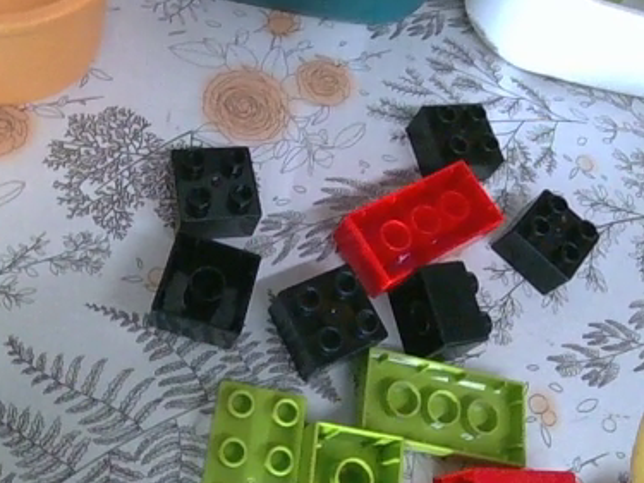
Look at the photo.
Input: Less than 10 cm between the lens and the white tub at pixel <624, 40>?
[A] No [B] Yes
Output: A
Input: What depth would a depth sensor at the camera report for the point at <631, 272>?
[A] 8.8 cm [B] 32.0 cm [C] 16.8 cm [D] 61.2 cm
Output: B
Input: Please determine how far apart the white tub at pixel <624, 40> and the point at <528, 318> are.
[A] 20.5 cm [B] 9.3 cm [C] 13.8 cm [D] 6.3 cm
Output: C
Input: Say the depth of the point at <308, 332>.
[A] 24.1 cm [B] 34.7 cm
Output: A
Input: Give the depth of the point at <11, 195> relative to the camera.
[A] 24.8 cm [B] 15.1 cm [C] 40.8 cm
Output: A
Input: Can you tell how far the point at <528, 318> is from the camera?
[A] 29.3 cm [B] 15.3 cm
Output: A
